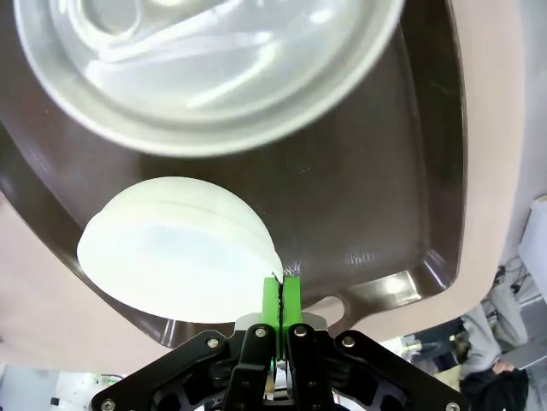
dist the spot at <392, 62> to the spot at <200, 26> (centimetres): 10
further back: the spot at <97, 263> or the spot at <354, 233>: spot at <354, 233>
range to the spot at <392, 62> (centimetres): 14
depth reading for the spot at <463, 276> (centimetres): 27
